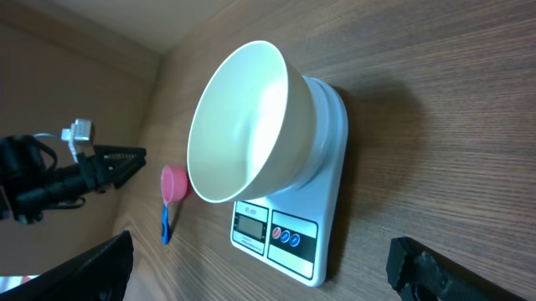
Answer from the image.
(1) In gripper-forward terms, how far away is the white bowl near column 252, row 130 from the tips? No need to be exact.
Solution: 10 inches.
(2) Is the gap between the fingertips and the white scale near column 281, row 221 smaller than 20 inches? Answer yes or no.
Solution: Yes.
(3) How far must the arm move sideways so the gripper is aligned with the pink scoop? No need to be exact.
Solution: 7 inches to the left.
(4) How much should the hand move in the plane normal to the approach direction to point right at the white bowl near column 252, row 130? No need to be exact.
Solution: The sideways and vertical offset from the gripper's axis to the white bowl near column 252, row 130 is 1 inch to the left and 2 inches down.
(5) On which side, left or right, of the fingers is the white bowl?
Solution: Left.
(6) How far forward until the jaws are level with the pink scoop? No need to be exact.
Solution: 14 inches.
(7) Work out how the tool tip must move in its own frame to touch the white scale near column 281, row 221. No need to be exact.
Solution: 1 inch to the right, 5 inches down and 6 inches forward.
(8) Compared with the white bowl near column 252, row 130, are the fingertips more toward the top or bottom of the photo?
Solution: The fingertips are nearer the bottom of the photo than the white bowl near column 252, row 130.
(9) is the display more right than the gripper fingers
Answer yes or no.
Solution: No.
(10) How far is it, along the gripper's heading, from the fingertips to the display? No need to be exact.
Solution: 8 inches.
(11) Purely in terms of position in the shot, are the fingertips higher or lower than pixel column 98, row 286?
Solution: In the shot, the fingertips appear higher than pixel column 98, row 286.
